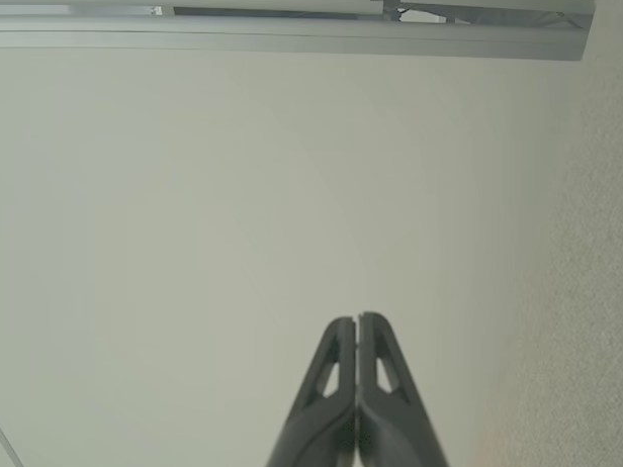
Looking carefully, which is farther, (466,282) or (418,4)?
(466,282)

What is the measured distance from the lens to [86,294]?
83.9cm

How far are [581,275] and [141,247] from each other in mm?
646

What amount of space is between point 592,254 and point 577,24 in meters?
0.417

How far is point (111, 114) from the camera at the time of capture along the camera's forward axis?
69.1 cm

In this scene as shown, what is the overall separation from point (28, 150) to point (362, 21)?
0.481m

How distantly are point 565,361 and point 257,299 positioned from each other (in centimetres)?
56.3

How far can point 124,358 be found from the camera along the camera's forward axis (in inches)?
35.36

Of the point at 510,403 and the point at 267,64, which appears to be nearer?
the point at 510,403

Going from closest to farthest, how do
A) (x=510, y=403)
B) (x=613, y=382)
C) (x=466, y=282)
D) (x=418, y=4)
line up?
(x=613, y=382) → (x=510, y=403) → (x=418, y=4) → (x=466, y=282)

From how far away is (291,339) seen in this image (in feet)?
2.775

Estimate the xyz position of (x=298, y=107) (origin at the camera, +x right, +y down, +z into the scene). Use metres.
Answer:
(-0.015, -0.159, 0.660)

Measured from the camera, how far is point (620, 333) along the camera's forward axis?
243mm

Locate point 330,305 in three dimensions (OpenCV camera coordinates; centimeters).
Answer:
(3.0, 11.8, 80.1)

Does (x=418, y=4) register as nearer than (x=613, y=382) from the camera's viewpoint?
No

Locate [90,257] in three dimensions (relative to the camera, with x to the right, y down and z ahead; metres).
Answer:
(-0.341, 0.039, 0.802)

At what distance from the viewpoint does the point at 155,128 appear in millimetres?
694

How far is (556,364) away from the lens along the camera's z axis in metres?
0.329

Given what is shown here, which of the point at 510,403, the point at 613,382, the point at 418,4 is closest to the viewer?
the point at 613,382

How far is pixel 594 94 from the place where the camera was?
315mm

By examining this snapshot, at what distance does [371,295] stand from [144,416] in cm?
52.9

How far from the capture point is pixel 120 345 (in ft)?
2.903

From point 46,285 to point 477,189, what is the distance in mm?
691
